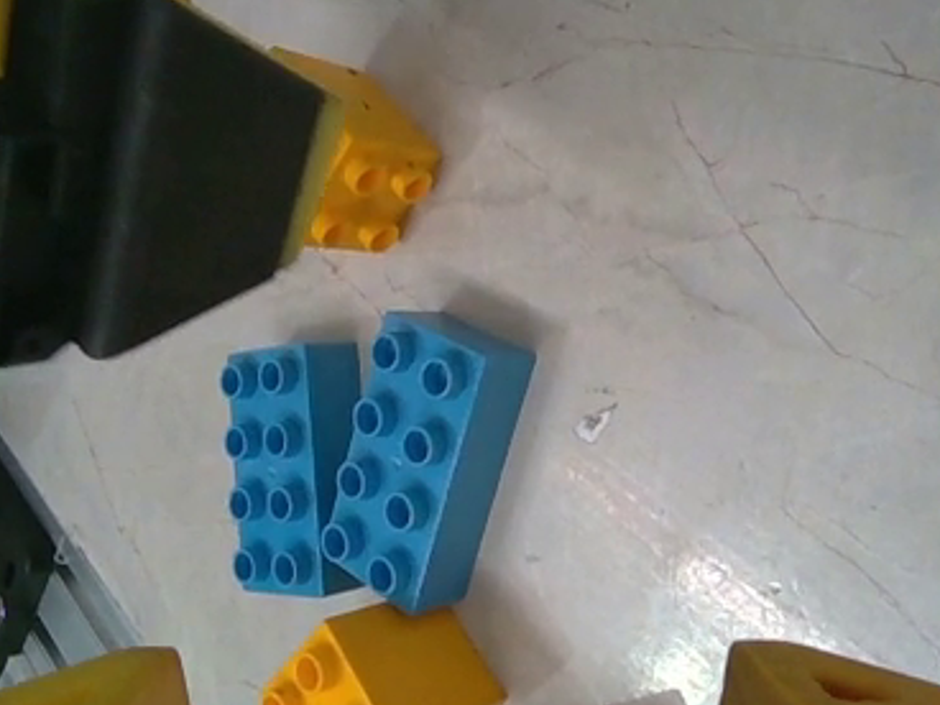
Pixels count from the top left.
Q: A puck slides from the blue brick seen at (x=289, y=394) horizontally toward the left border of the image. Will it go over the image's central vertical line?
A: No.
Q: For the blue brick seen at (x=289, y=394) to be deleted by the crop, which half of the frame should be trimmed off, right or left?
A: Left.
